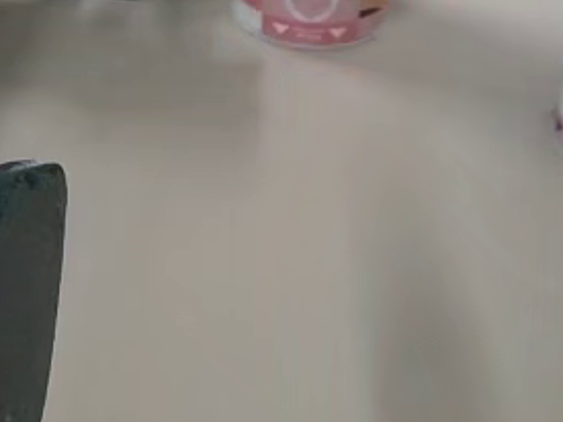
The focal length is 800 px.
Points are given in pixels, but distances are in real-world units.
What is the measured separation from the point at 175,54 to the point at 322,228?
4.07 inches

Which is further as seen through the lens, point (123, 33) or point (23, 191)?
point (123, 33)

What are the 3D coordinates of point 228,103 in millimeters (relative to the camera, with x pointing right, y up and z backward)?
(-19, 38, -278)

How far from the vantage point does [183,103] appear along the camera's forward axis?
27.6cm

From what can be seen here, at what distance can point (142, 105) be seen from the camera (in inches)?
10.76

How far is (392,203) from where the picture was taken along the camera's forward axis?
0.802 ft

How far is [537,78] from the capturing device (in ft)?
0.984

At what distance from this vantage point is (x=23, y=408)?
0.271 feet

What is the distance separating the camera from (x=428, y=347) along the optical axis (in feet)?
0.679

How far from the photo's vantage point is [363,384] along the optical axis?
0.197m

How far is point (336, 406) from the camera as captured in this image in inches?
7.55

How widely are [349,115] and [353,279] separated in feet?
0.247

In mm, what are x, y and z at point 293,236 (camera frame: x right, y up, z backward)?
(3, -7, -233)

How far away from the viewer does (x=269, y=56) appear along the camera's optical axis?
0.985 ft

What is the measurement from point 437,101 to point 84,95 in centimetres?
12.5

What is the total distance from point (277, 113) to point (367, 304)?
0.283ft

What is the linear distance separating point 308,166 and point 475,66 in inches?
3.60

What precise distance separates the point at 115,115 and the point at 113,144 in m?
0.015

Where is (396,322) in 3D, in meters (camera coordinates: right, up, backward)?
(0.029, -0.028, -0.212)
